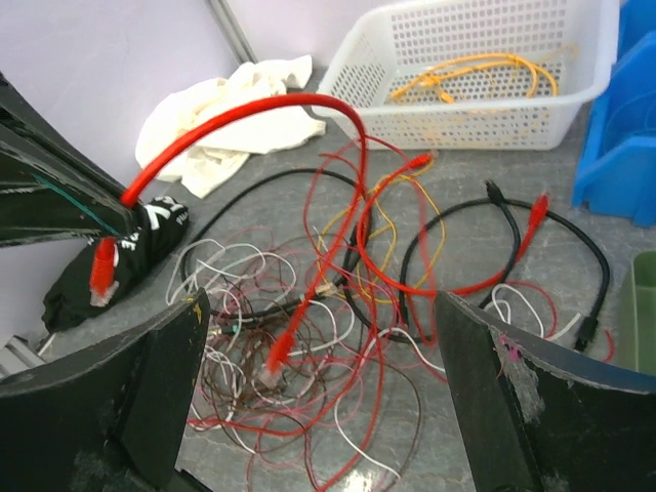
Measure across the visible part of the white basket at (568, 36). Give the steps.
Physical size ≈ 34.9 cm
Edge pixels: (326, 74), (609, 74)
Size in the image = 609 - 326 = 283 px
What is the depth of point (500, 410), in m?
0.095
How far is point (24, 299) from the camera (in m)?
0.665
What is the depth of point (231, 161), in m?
0.710
